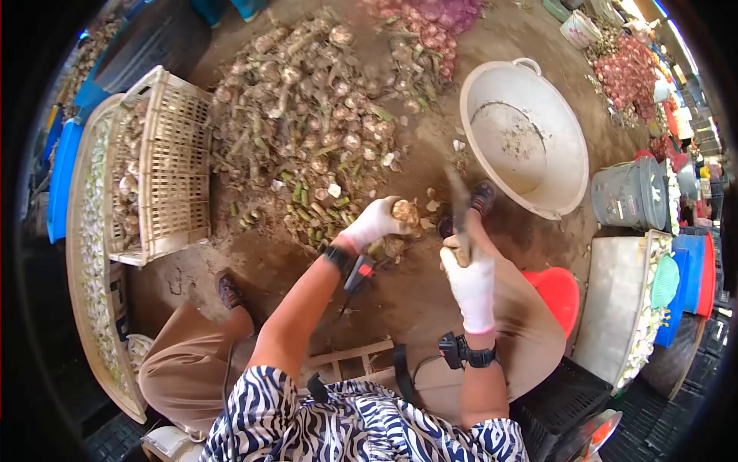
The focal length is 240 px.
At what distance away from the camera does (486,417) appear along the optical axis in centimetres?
27.6

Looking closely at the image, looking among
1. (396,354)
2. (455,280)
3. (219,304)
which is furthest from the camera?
(219,304)

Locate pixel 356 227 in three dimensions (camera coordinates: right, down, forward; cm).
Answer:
(-4.5, -2.1, 42.4)

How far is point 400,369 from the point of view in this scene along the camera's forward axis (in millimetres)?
485

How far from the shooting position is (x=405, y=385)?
431 millimetres

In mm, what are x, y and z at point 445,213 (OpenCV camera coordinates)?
(192, -77, 681)

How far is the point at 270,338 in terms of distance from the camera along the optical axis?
11.60 inches

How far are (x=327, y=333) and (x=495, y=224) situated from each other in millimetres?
633

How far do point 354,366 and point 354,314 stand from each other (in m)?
0.183

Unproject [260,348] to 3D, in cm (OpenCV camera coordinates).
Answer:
(-17.6, 16.0, 28.4)

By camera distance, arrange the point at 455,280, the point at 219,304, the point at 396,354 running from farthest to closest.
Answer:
the point at 219,304 → the point at 396,354 → the point at 455,280

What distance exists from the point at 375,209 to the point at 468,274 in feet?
0.699

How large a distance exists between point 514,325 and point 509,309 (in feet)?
0.126

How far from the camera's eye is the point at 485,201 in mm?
667

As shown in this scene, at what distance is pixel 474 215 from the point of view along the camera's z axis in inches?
23.43

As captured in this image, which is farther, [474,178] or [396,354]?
[474,178]

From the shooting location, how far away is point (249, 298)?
644mm

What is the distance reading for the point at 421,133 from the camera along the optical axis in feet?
2.267

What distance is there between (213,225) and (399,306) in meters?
0.683

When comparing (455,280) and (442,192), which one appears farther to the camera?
(442,192)

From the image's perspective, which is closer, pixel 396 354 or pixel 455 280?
pixel 455 280

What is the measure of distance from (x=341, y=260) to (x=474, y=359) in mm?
283

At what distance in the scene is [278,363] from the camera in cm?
28.3
